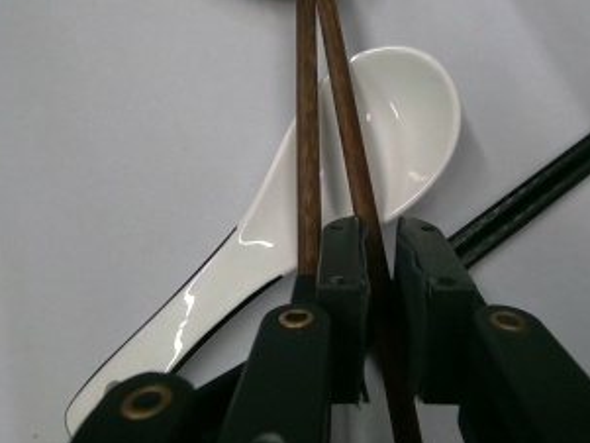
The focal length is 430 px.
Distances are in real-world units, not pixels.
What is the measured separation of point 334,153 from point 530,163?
5.7cm

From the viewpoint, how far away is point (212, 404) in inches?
2.31

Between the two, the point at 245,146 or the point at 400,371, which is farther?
the point at 245,146

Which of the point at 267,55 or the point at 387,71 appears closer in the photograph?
the point at 387,71

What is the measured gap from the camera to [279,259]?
4.29 inches

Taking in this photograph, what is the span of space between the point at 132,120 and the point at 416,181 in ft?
0.30

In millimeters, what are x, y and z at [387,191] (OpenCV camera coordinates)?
(23, -7, 102)

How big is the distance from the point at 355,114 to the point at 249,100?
39 mm

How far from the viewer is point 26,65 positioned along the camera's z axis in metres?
0.15

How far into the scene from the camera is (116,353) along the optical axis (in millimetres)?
112

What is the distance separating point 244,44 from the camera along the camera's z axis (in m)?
0.14

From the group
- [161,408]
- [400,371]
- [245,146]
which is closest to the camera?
[161,408]

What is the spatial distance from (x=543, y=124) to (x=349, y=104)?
60mm

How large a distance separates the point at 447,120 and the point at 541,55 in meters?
0.05

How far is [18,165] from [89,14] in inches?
2.26

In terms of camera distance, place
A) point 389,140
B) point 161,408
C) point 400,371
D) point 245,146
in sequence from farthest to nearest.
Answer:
point 245,146 > point 389,140 > point 400,371 > point 161,408

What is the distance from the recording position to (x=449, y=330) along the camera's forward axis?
0.07m

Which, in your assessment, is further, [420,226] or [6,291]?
[6,291]

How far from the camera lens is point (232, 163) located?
0.427 ft

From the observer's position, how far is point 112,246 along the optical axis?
128 millimetres

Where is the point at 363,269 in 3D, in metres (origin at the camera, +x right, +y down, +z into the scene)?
(0.012, 0.008, 0.074)

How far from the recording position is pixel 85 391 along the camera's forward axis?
0.11 meters

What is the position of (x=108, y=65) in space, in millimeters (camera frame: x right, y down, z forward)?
(-61, -51, 146)
